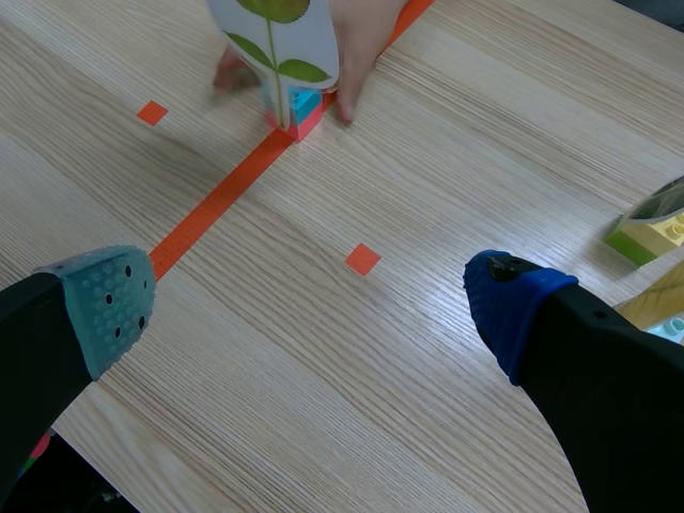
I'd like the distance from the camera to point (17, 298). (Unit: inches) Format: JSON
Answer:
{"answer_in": 2.9}
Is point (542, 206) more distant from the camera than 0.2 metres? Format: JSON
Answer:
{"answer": true}
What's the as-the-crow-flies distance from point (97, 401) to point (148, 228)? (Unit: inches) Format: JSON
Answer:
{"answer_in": 4.9}
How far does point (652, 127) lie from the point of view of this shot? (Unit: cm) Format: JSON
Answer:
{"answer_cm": 39.1}
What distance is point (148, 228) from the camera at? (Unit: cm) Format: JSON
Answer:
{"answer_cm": 31.5}
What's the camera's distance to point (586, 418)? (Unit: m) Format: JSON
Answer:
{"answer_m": 0.075}
